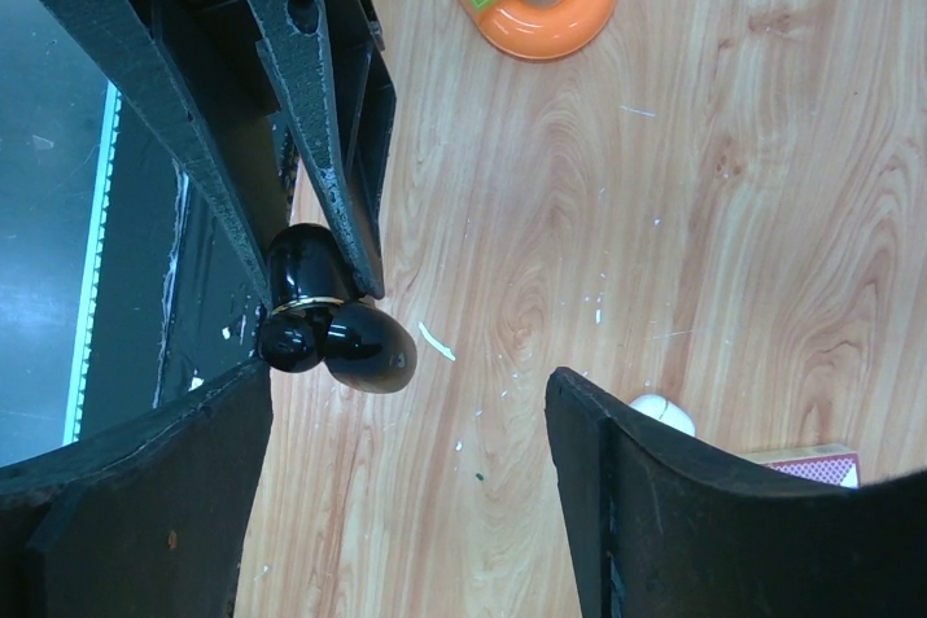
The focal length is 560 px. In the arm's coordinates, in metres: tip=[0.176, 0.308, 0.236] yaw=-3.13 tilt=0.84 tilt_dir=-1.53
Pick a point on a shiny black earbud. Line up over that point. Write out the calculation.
Shiny black earbud: at (323, 324)
Going straight down, the gripper lands at: (409, 371)
Offset right in the image ≈ -0.021 m
Offset up in the image ≈ 0.014 m
Image right, in the arm's axes = (cos(yaw), sin(yaw)) = (cos(-3.13), sin(-3.13)) = (-1.000, -0.012)
Image up, in the arm's axes = (-sin(yaw), cos(yaw)) = (0.012, -1.000)
Move = offset right × image right + offset up × image up = -0.021 × (-1.000, -0.012) + 0.014 × (0.012, -1.000) = (0.021, -0.014) m
Target = tip + move = (0.176, 0.308) + (0.021, -0.014) = (0.197, 0.294) m
Length of the move = √(0.021² + (-0.014)²) = 0.025 m
Lined up to begin with (within 0.02 m)? 0.025 ≥ 0.02, so no
